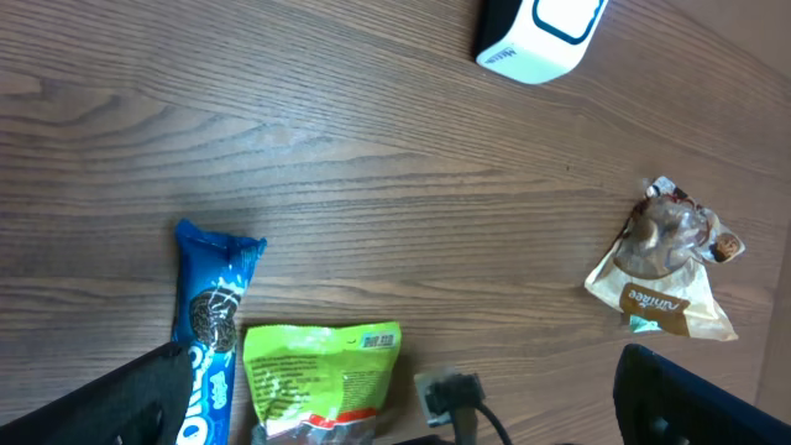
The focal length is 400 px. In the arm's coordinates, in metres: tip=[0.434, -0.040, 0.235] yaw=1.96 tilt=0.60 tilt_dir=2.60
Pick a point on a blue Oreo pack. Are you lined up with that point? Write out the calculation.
Blue Oreo pack: at (220, 255)
Spot straight below the gripper: (247, 238)
Gap right in the image ~ -0.019 m
Gap up in the image ~ -0.009 m
Image right, in the arm's axes = (cos(yaw), sin(yaw)) = (cos(1.96), sin(1.96)) = (-0.379, 0.925)
Image up, in the arm's axes = (-sin(yaw), cos(yaw)) = (-0.925, -0.379)
Move = gap right * image right + gap up * image up = -0.019 * (-0.379, 0.925) + (-0.009) * (-0.925, -0.379) = (0.016, -0.014) m
New position = tip + move = (0.434, -0.040) + (0.016, -0.014) = (0.450, -0.054) m
Length of the move = sqrt(0.016**2 + (-0.014)**2) = 0.021 m
Lined up (within 0.02 m)? 0.021 >= 0.02, so no
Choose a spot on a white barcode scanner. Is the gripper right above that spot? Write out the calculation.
White barcode scanner: at (537, 31)
Spot straight below the gripper: (247, 238)
Gap right in the image ~ 0.231 m
Gap up in the image ~ 0.171 m
Image right, in the arm's axes = (cos(yaw), sin(yaw)) = (cos(1.96), sin(1.96)) = (-0.379, 0.925)
Image up, in the arm's axes = (-sin(yaw), cos(yaw)) = (-0.925, -0.379)
Move = gap right * image right + gap up * image up = 0.231 * (-0.379, 0.925) + 0.171 * (-0.925, -0.379) = (-0.246, 0.149) m
New position = tip + move = (0.434, -0.040) + (-0.246, 0.149) = (0.188, 0.109) m
Length of the move = sqrt((-0.246)**2 + 0.149**2) = 0.288 m
Lined up (within 0.02 m)? 0.288 >= 0.02, so no
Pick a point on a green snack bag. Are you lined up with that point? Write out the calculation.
Green snack bag: at (317, 368)
Spot straight below the gripper: (247, 238)
Gap right in the image ~ 0.051 m
Gap up in the image ~ -0.111 m
Image right, in the arm's axes = (cos(yaw), sin(yaw)) = (cos(1.96), sin(1.96)) = (-0.379, 0.925)
Image up, in the arm's axes = (-sin(yaw), cos(yaw)) = (-0.925, -0.379)
Move = gap right * image right + gap up * image up = 0.051 * (-0.379, 0.925) + (-0.111) * (-0.925, -0.379) = (0.083, 0.089) m
New position = tip + move = (0.434, -0.040) + (0.083, 0.089) = (0.517, 0.049) m
Length of the move = sqrt(0.083**2 + 0.089**2) = 0.122 m
Lined up (within 0.02 m)? 0.122 >= 0.02, so no
